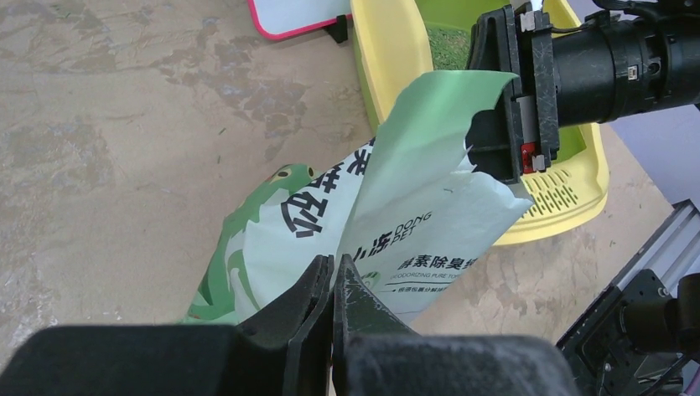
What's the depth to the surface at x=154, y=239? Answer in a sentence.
As far as I can tell, the surface at x=154, y=239 is 33.9 cm from the camera.
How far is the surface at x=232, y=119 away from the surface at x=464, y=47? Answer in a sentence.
Taking depth into account, the surface at x=232, y=119 and the surface at x=464, y=47 are 37.8 cm apart.
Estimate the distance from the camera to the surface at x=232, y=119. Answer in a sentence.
The camera sees the surface at x=232, y=119 at a depth of 40.7 cm.
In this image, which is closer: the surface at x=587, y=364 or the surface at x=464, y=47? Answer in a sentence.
Depth-wise, of the surface at x=587, y=364 and the surface at x=464, y=47, the nearer is the surface at x=587, y=364.
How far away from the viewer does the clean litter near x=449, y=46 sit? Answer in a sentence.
The camera sees the clean litter near x=449, y=46 at a depth of 55.0 cm.
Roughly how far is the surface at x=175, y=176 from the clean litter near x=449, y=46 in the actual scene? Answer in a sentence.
Going straight from the surface at x=175, y=176 to the clean litter near x=449, y=46 covers 43.2 cm.
